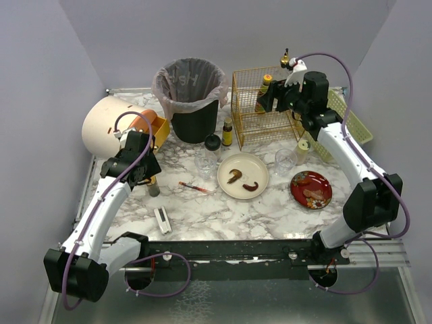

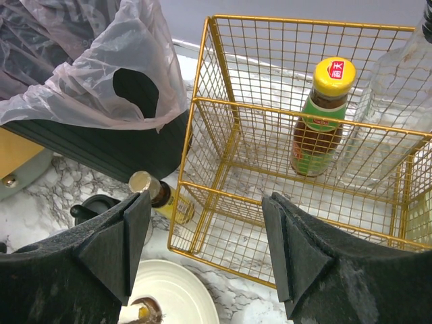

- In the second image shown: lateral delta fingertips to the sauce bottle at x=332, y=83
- 99 mm right
